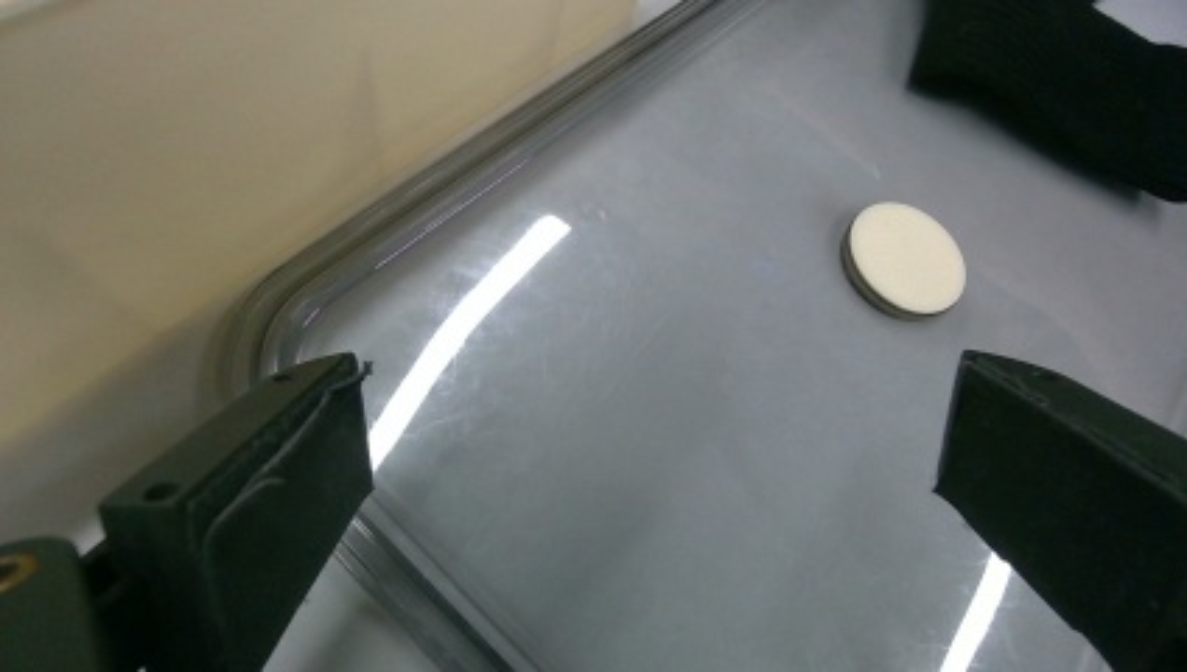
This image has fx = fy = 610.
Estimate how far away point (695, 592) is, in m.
0.13
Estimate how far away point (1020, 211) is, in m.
0.19
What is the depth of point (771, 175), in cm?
17.7
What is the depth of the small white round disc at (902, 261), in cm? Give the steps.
Real size ≈ 3.4 cm
Opposite edges: (858, 217), (947, 306)
Size in pixels = √((947 - 858)² + (306 - 217)²) = 126 px
Depth = focal length × real size / size in pixels = 610 × 3.4 / 126 = 16.5 cm
